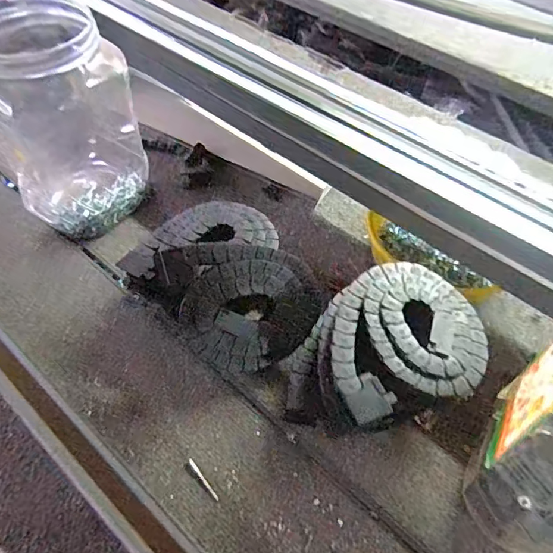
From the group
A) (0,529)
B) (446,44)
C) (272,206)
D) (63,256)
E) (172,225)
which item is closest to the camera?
(0,529)

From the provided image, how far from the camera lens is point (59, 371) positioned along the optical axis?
0.492m

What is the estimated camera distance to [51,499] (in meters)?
0.402

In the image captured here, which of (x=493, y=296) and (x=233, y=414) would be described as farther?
(x=493, y=296)

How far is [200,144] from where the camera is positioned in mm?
724

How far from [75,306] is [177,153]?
1.061 ft

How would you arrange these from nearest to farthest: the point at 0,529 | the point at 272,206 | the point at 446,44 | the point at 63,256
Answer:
the point at 0,529
the point at 63,256
the point at 272,206
the point at 446,44

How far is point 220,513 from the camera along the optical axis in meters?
0.399

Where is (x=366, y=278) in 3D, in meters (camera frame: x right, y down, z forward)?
(0.088, 0.005, 0.456)

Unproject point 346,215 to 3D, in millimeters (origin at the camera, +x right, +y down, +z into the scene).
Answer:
(99, -83, 670)

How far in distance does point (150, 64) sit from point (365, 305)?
54.0 centimetres

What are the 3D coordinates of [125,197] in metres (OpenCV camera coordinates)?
(-0.210, -0.106, 0.644)

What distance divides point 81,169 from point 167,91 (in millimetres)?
192

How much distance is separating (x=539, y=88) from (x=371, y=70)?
99.0 cm

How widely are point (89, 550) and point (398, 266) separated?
40.1cm

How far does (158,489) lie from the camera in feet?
1.353

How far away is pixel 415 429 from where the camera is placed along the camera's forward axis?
460 mm

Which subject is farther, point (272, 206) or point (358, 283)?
point (272, 206)

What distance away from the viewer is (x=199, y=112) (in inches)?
31.28

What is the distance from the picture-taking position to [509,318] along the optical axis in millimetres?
563

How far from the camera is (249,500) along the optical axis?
409 mm

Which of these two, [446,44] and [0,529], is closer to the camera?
[0,529]

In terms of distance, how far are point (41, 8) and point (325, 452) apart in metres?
0.621
